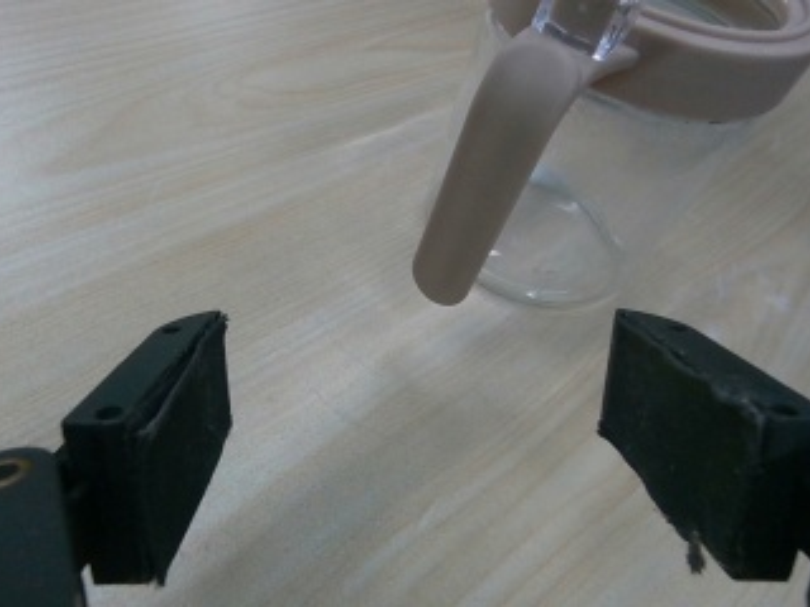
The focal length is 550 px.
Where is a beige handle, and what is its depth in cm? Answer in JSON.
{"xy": [537, 79], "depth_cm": 10.6}
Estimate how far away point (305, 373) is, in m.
0.156
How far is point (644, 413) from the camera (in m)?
0.087
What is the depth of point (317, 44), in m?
0.263
